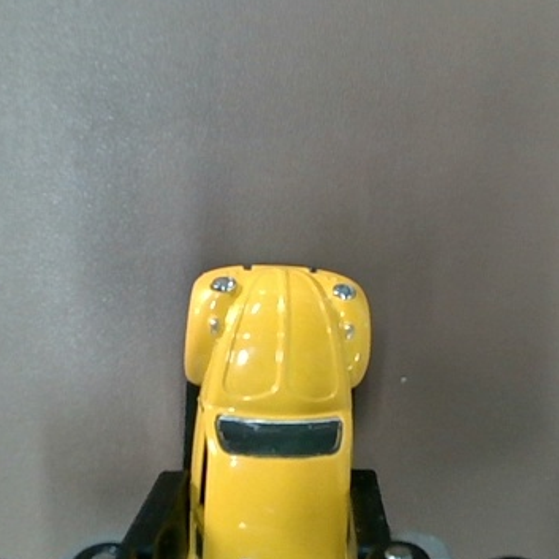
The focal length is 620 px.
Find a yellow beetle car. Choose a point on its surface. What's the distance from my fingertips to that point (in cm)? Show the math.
Where the fingertips would meet: pixel (265, 503), depth ~ 16.4 cm
Yellow beetle car: pixel (276, 355), depth ~ 14.1 cm
Ahead = object depth - fingertip depth = 14.1 - 16.4 = -2.3 cm
Right of the fingertips ~ 0.4 cm
Down from the fingertips ~ -4.3 cm
Total distance = sqrt(ahead**2 + right**2 + down**2) = sqrt((-2.3)**2 + 0.4**2 + (-4.3)**2) = 4.9 cm
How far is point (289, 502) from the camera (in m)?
0.138
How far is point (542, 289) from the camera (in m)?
0.186
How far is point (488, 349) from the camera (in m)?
0.185
